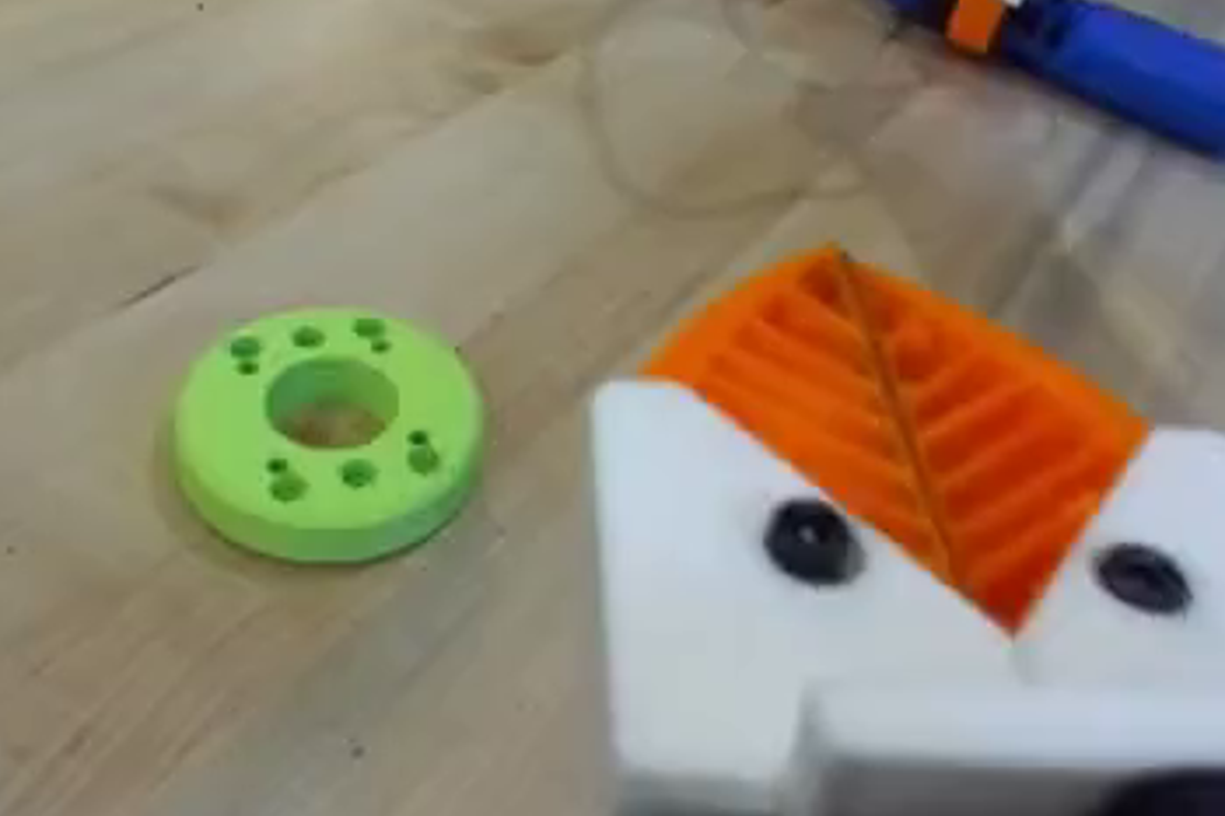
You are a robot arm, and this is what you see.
Question: Determine whether the lime-green disc near 323,432 is narrower than 200 millimeters.
Answer: Yep

Question: Checking: how far is the lime-green disc near 323,432 from my camera right now?
Answer: 381 millimeters

Question: Depth reading at the blue screwdriver near 1142,68?
Answer: 591 millimeters

